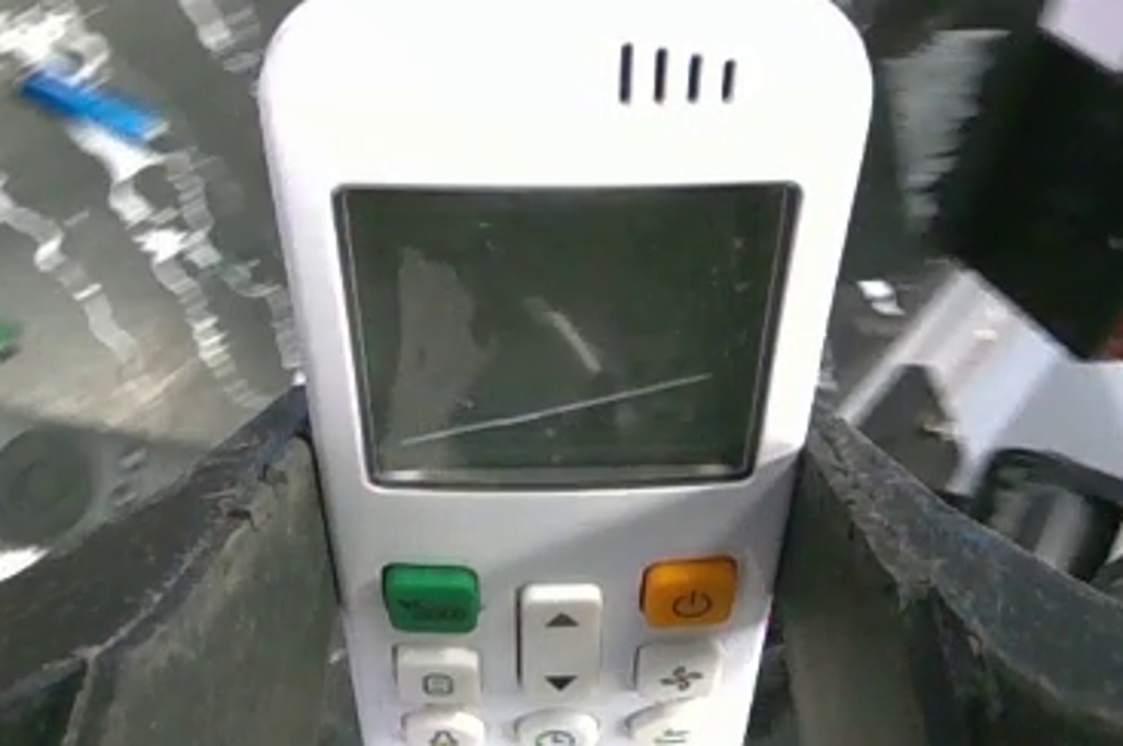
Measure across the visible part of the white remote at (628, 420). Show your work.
Real span ~ 4.6 cm
Opposite edges: (315, 438), (810, 411)
Span in the image = sqrt((810 - 315)**2 + (438 - 411)**2) = 496 px
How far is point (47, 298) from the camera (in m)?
0.401
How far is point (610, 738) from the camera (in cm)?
15.0
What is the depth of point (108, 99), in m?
0.412
